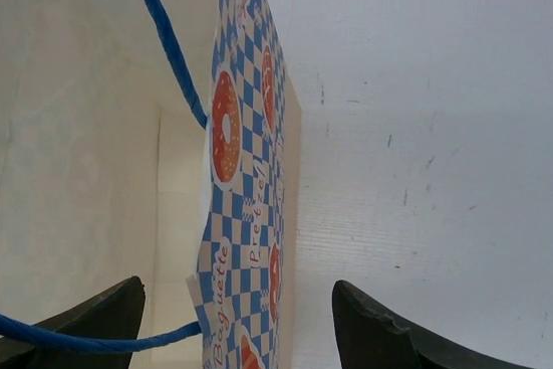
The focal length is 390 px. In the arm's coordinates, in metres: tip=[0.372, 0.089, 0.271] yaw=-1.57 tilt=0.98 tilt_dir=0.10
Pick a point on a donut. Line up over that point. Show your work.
Donut: at (227, 122)
Where the gripper would land: (255, 285)
Error right in the picture ≈ -0.006 m
Error up in the picture ≈ 0.070 m
Picture right, in the arm's axes = (cos(yaw), sin(yaw)) = (cos(-1.57), sin(-1.57)) = (0.001, -1.000)
Picture up, in the arm's axes = (-sin(yaw), cos(yaw)) = (1.000, 0.001)
Move = error right × picture right + error up × picture up = -0.006 × (0.001, -1.000) + 0.070 × (1.000, 0.001) = (0.070, 0.006) m
New position = tip + move = (0.372, 0.089) + (0.070, 0.006) = (0.442, 0.095) m
Distance to move = √(0.070² + 0.006²) = 0.070 m
Lined up before moving (within 0.02 m)? 0.070 ≥ 0.02, so no
